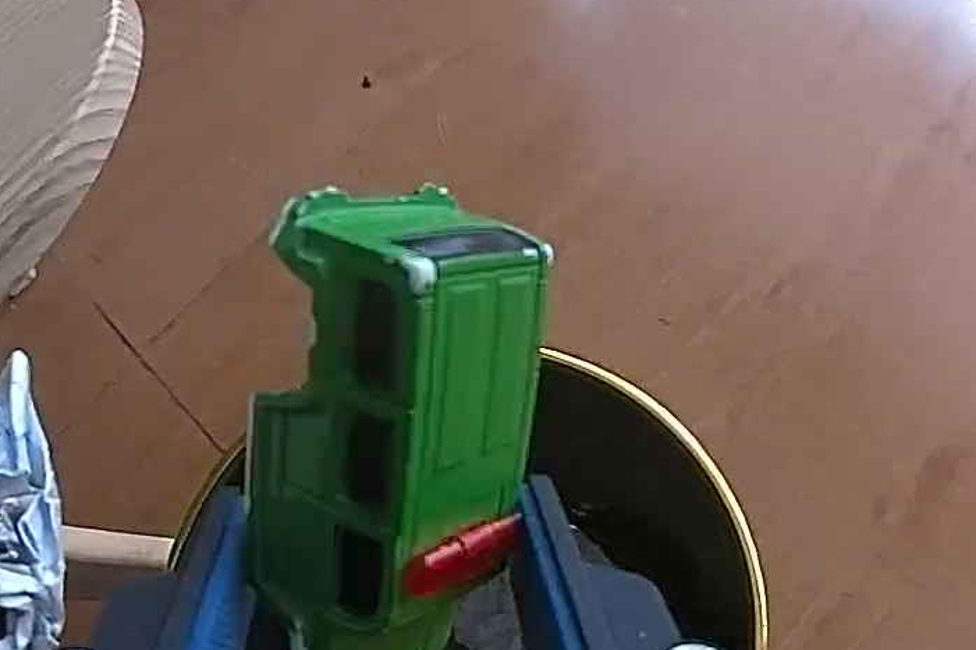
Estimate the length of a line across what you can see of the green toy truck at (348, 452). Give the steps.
Actual size ~ 3.7 cm
Edges: (250, 441), (525, 474)
Apparent size = sqrt((525 - 250)**2 + (474 - 441)**2) = 277 px
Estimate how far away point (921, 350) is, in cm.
55.6
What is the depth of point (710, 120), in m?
0.690
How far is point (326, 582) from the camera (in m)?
0.108
